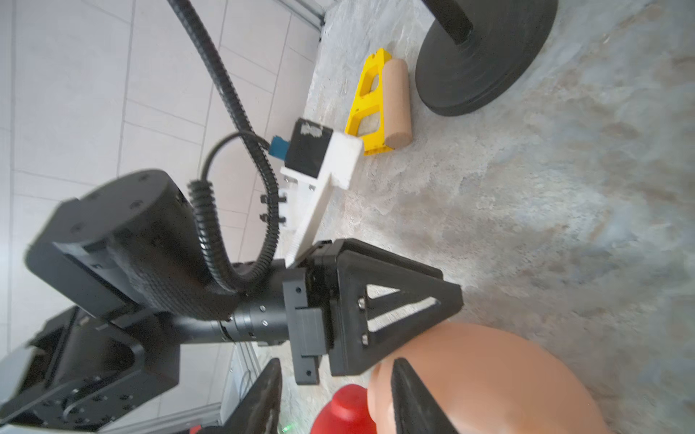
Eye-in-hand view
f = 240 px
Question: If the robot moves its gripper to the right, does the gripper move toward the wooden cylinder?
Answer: Yes.

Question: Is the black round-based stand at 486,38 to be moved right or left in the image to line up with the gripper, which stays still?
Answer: Left.

